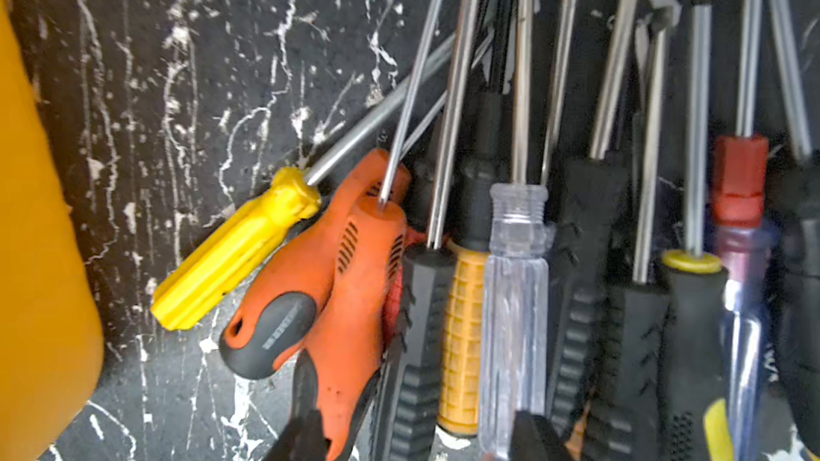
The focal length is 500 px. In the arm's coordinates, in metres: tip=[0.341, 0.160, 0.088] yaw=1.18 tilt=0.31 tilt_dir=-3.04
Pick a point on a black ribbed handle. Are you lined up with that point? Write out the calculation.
Black ribbed handle: pixel (411, 359)
Going straight down, the gripper lands at: (448, 315)
Error right in the image ≈ -0.010 m
Error up in the image ≈ -0.010 m
Image right, in the arm's axes = (cos(yaw), sin(yaw)) = (cos(1.18), sin(1.18)) = (0.381, 0.925)
Image up, in the arm's axes = (-sin(yaw), cos(yaw)) = (-0.925, 0.381)
Move = error right · image right + error up · image up = -0.010 · (0.381, 0.925) + (-0.010) · (-0.925, 0.381) = (0.005, -0.013) m
New position = tip + move = (0.341, 0.160) + (0.005, -0.013) = (0.346, 0.147) m
Length of the move = √(0.005² + (-0.013)²) = 0.014 m
Lined up (within 0.02 m)? 0.014 < 0.02, so yes
